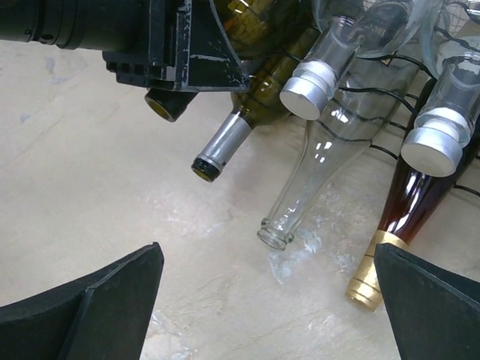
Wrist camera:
> Along the viewing direction, how far away is the silver cap near column 308, row 91?
Approximately 24.9cm.
> the silver cap near column 308, row 91, width
Approximately 3.0cm.
> Can u tell how long the silver cap near column 308, row 91 is
Approximately 4.2cm.
> What's nearer the camera in this picture, the wine bottle near column 419, row 191 or the dark bottle near column 258, row 109?
The wine bottle.
